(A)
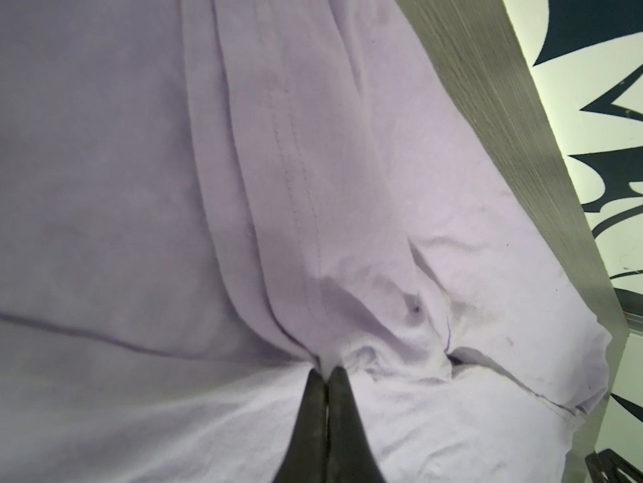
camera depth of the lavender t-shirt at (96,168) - 0.080 meters
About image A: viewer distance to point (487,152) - 0.177 meters
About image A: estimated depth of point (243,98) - 0.093 meters
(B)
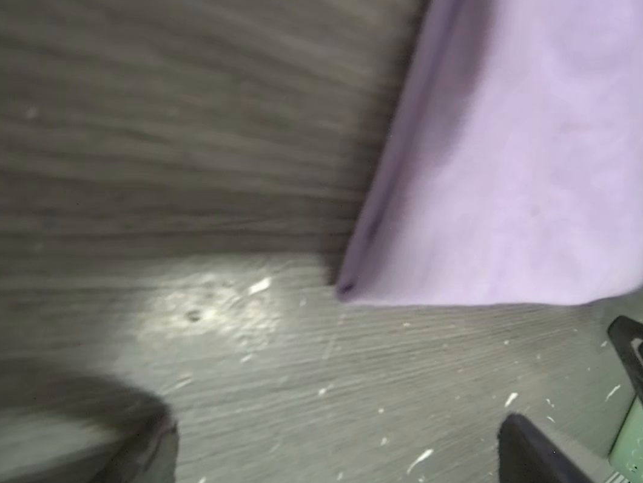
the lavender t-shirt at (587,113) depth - 0.115 meters
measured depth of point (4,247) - 0.068 meters
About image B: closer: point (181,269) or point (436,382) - point (181,269)
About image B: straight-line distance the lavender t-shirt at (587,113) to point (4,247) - 0.142 meters
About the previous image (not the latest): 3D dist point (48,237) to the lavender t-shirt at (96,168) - 0.022 meters
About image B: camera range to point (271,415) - 0.120 meters
